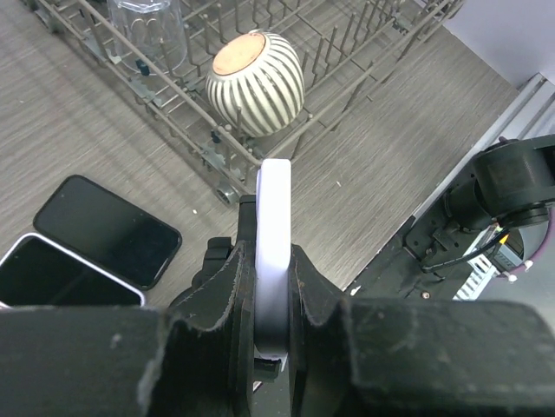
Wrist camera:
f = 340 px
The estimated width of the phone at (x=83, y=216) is 7.4 centimeters.
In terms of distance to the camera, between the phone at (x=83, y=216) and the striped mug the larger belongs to the phone.
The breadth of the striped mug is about 9.5 centimeters.
